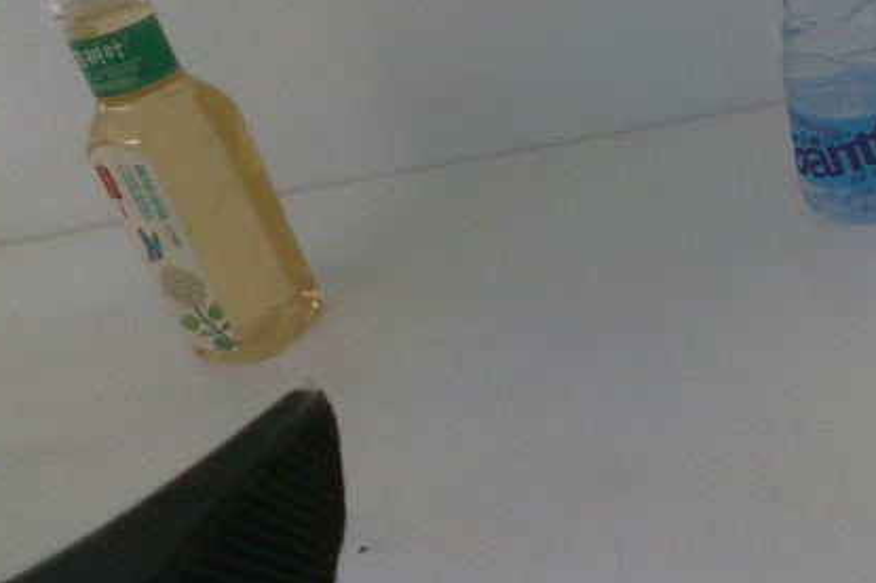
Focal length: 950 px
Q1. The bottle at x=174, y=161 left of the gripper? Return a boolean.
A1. true

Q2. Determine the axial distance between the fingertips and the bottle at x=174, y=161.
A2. roughly 12.5 inches

